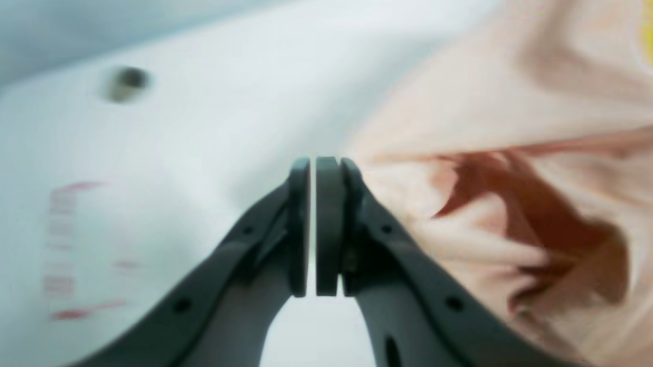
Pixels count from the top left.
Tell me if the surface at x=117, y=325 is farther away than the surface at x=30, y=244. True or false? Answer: False.
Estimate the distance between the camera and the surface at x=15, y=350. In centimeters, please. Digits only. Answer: 31.9
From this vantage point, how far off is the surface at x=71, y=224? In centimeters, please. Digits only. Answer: 38.5
